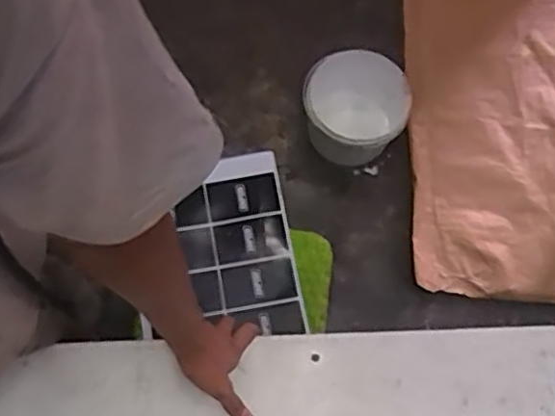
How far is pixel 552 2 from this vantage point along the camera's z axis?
1.802 metres

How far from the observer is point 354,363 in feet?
2.576

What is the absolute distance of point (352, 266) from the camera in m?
1.528

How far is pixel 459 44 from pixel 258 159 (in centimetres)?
88.0

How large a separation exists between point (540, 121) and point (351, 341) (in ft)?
3.629

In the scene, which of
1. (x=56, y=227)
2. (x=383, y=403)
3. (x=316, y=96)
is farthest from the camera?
(x=316, y=96)

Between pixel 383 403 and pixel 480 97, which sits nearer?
pixel 383 403

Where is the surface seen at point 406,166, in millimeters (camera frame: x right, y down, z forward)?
(304, -99, 1599)

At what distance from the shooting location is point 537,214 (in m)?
1.586

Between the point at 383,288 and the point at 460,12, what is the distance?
2.454 feet

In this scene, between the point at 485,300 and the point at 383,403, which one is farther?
the point at 485,300

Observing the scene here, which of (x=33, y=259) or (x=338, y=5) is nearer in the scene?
(x=33, y=259)

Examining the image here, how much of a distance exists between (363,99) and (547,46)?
51.9 centimetres

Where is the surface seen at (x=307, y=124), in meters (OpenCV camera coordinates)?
(0.070, -0.195, 1.568)

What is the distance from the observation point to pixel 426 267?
5.026ft

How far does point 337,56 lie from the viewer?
1561mm

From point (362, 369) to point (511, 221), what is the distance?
91.8cm

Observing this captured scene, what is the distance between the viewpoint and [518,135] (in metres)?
1.659

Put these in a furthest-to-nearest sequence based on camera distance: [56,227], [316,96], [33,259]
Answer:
[316,96] > [33,259] > [56,227]

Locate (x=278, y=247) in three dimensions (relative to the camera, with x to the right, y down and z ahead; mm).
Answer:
(2, 63, 1056)

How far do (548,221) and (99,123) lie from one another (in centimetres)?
143.8

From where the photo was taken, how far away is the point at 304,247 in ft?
3.427

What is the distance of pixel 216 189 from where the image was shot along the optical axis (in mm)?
1063
